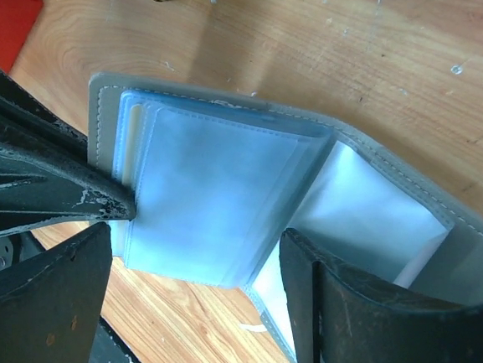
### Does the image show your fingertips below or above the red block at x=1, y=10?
Below.

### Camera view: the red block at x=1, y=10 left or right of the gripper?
Left.

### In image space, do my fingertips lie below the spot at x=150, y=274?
No.

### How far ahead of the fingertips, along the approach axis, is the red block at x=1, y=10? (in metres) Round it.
About 0.15 metres.

